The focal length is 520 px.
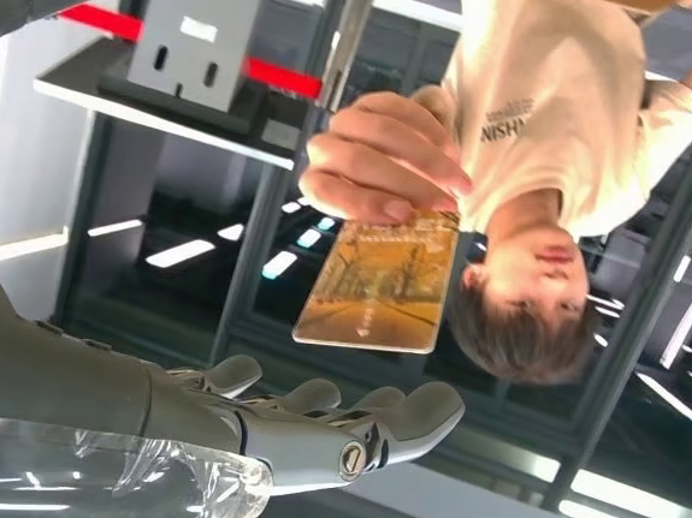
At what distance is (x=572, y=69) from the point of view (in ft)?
2.718

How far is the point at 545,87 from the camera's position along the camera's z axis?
32.98 inches

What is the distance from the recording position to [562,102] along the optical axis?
0.842m

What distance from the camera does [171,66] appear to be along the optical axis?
0.993m

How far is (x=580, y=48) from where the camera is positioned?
81.9 centimetres

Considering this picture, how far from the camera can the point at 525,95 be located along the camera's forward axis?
843mm

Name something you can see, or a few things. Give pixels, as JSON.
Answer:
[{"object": "card", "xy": [380, 283]}]

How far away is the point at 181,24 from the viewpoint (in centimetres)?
99.6

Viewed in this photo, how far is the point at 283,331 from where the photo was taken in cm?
326.6
